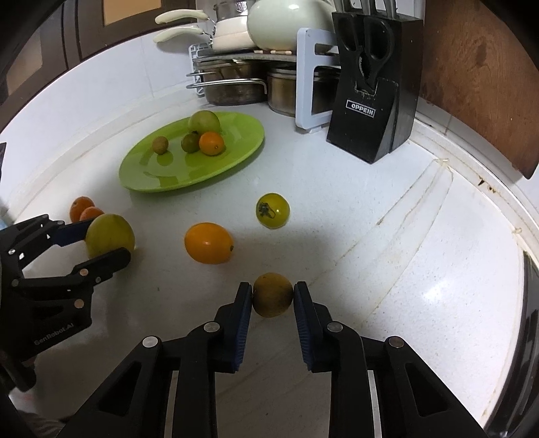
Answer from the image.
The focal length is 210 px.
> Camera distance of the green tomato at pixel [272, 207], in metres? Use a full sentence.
The green tomato at pixel [272, 207] is at a depth of 0.167 m.
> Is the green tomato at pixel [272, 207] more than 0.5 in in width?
yes
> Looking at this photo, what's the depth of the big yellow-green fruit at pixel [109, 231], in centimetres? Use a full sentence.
The depth of the big yellow-green fruit at pixel [109, 231] is 13.1 cm.
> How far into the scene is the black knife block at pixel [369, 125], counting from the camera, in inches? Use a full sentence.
The camera sees the black knife block at pixel [369, 125] at a depth of 8.6 in.
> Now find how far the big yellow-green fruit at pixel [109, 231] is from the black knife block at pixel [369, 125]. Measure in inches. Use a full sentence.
A string stretched from the black knife block at pixel [369, 125] to the big yellow-green fruit at pixel [109, 231] would measure 11.9 in.
